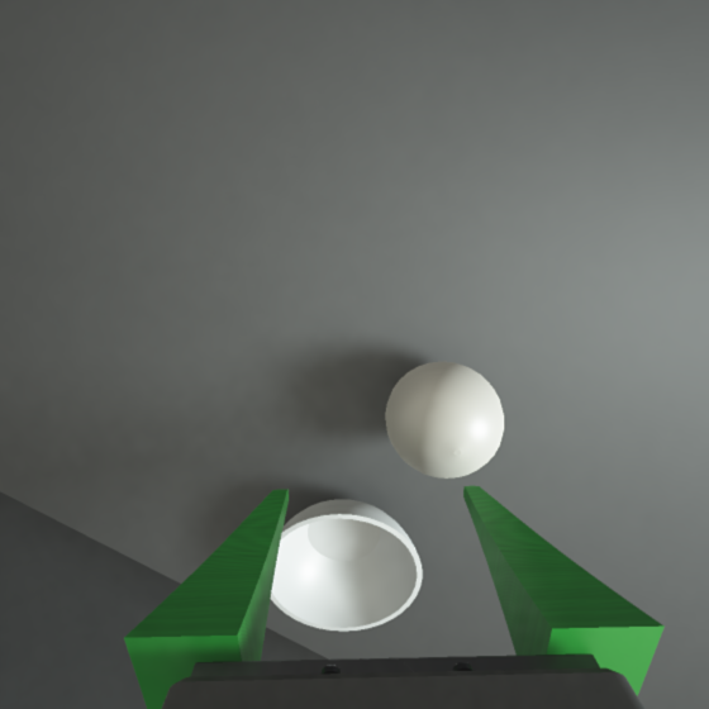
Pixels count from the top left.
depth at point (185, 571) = 26 cm.
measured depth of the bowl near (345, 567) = 25 cm.
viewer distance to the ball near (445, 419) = 15 cm.
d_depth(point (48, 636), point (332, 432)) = 19 cm.
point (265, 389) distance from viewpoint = 21 cm.
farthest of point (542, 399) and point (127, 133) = Point (542, 399).
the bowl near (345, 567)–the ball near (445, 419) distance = 16 cm.
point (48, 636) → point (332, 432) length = 46 cm.
